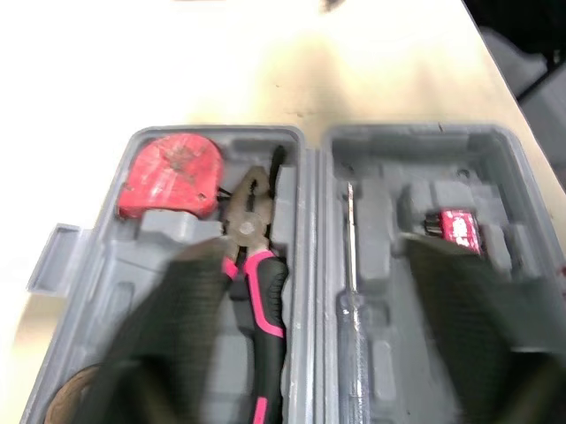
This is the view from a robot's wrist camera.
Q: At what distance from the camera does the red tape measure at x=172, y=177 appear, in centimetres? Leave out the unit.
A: 20.4
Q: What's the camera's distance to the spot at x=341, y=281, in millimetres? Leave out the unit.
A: 171
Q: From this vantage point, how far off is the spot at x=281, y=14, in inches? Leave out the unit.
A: 12.5
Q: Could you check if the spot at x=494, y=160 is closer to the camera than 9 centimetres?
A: no
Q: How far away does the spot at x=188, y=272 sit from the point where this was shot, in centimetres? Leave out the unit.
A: 7.8
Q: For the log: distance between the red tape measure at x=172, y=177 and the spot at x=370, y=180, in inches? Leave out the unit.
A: 4.5
